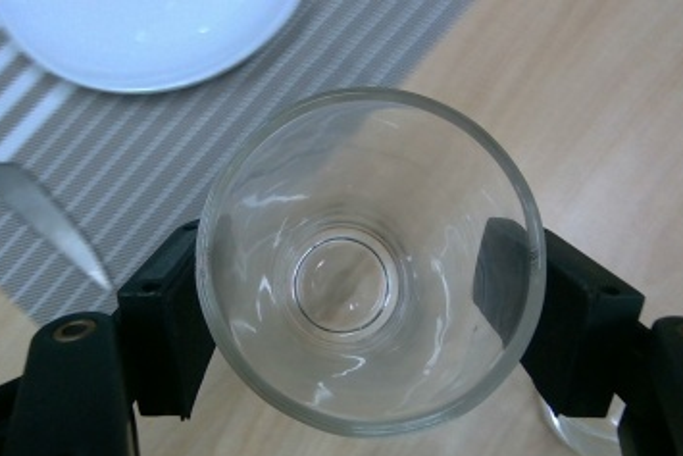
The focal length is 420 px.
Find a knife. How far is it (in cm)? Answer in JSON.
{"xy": [8, 181], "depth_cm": 24.3}
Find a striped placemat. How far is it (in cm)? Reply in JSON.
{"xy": [126, 154], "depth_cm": 24.4}
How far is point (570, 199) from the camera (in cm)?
22.9
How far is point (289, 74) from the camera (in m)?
0.247
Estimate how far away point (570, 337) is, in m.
0.074
